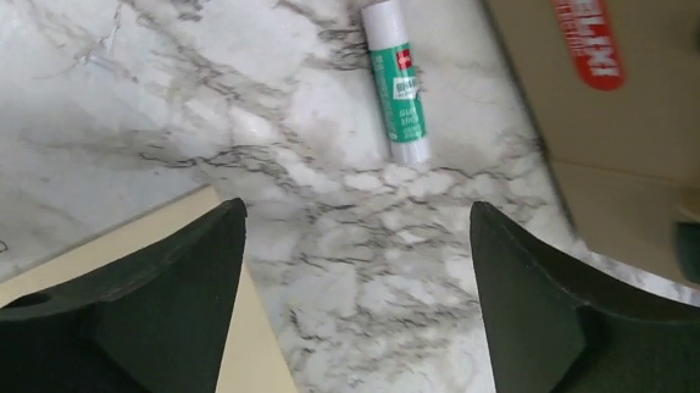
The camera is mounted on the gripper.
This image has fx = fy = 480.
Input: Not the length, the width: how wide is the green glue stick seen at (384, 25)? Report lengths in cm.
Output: Measured across, the green glue stick seen at (384, 25) comes to 2.0 centimetres.
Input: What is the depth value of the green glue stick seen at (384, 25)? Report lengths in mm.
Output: In this image, the depth of the green glue stick seen at (384, 25) is roughly 227 millimetres.
